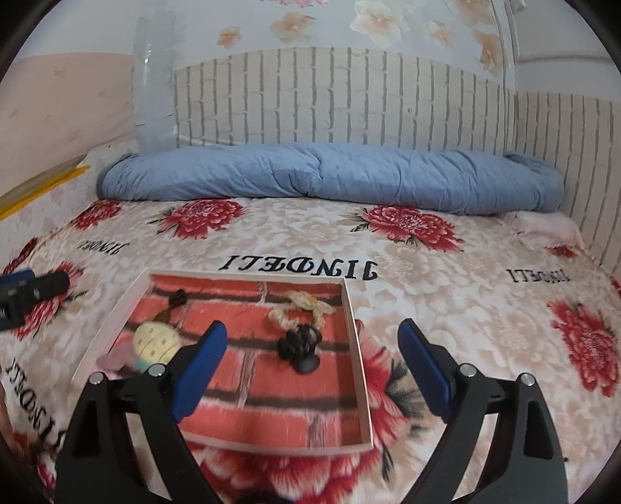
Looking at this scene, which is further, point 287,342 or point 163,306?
point 163,306

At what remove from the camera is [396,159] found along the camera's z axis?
28.34 inches

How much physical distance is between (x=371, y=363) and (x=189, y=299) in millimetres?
275

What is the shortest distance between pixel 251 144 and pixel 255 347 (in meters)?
0.989

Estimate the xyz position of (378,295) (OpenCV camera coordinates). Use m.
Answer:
(0.105, 0.064, 0.361)

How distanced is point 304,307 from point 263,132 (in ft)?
3.266

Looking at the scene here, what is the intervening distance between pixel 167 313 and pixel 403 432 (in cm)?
33.4

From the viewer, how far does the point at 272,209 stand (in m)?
0.645

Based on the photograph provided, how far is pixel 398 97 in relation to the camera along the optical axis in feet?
2.861

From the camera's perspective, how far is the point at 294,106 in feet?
3.105

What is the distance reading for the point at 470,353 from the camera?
0.245 m

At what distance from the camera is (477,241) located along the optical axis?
52.1 cm

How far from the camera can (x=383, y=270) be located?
0.412m

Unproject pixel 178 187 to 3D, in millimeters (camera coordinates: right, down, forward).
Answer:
(-460, -234, 715)

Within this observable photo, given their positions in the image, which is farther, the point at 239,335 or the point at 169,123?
the point at 169,123

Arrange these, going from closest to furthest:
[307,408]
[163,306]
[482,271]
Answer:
[307,408] < [163,306] < [482,271]

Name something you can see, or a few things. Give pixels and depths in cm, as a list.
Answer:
- rolled blue duvet [330, 175]: 68.8 cm
- shallow white tray [359, 372]: 22.1 cm
- floral bedspread [446, 279]: 38.1 cm
- pineapple plush clip [155, 341]: 21.3 cm
- cream scrunchie [301, 306]: 29.8 cm
- brick-pattern wall [349, 101]: 91.3 cm

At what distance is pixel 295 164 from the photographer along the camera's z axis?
2.299 feet
